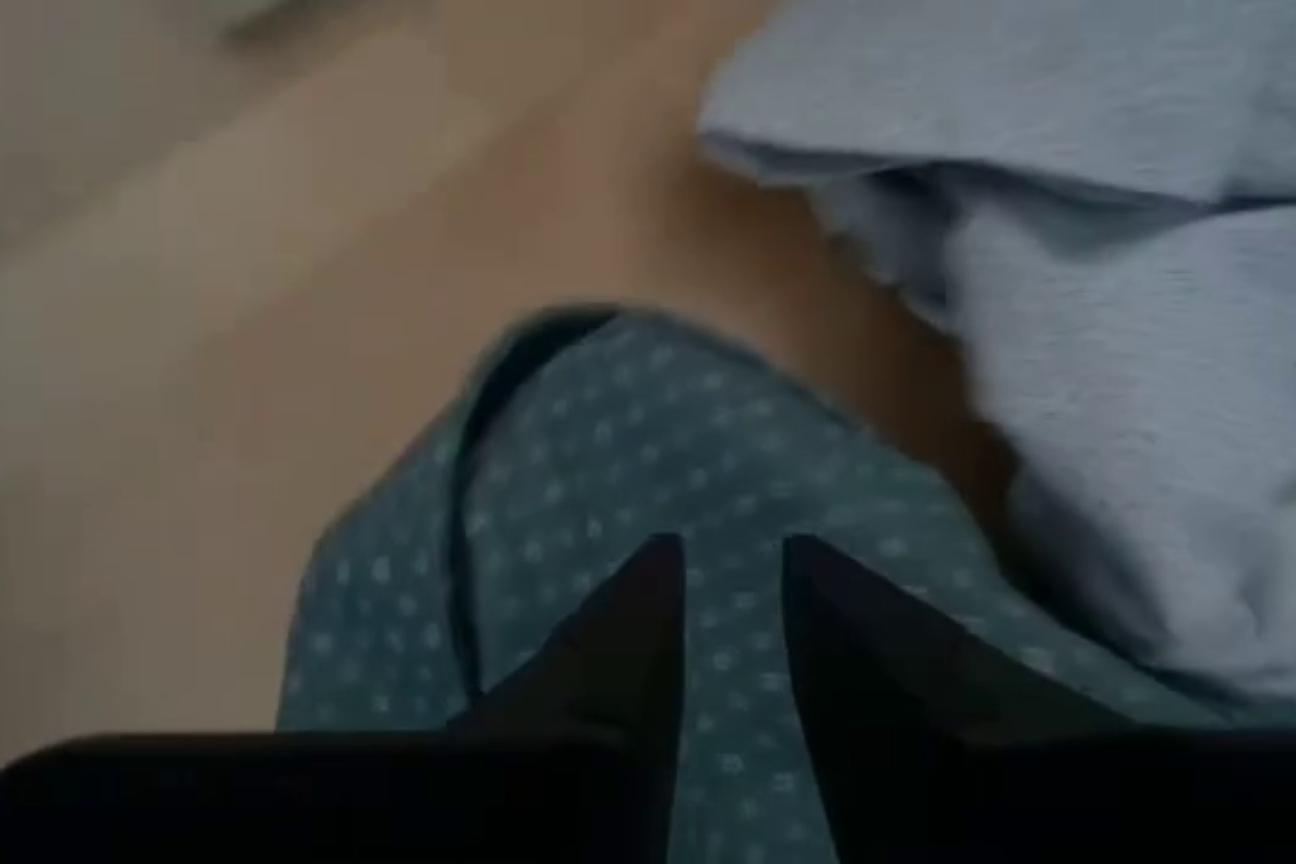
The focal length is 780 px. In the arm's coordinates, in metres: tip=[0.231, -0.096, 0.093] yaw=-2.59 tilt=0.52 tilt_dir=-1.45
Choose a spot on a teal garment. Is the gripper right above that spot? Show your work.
Teal garment: at (622, 433)
Going straight down, the gripper lands at: (619, 557)
Gap right in the image ≈ -0.010 m
Gap up in the image ≈ 0.024 m
Image right, in the arm's axes = (cos(yaw), sin(yaw)) = (cos(-2.59), sin(-2.59)) = (-0.852, -0.524)
Image up, in the arm's axes = (-sin(yaw), cos(yaw)) = (0.524, -0.852)
Move = gap right × image right + gap up × image up = -0.010 × (-0.852, -0.524) + 0.024 × (0.524, -0.852) = (0.021, -0.015) m
Goal = tip + move = (0.231, -0.096) + (0.021, -0.015) = (0.252, -0.111) m
Distance to move = √(0.021² + (-0.015)²) = 0.026 m
Lined up (within 0.02 m)? 0.026 ≥ 0.02, so no
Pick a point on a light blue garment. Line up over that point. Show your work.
Light blue garment: at (1119, 171)
Going straight down, the gripper lands at: (619, 557)
Gap right in the image ≈ 0.082 m
Gap up in the image ≈ 0.074 m
Image right, in the arm's axes = (cos(yaw), sin(yaw)) = (cos(-2.59), sin(-2.59)) = (-0.852, -0.524)
Image up, in the arm's axes = (-sin(yaw), cos(yaw)) = (0.524, -0.852)
Move = gap right × image right + gap up × image up = 0.082 × (-0.852, -0.524) + 0.074 × (0.524, -0.852) = (-0.031, -0.106) m
Goal = tip + move = (0.231, -0.096) + (-0.031, -0.106) = (0.200, -0.202) m
Distance to move = √((-0.031)² + (-0.106)²) = 0.110 m
Lined up to begin with (within 0.02 m)? 0.110 ≥ 0.02, so no
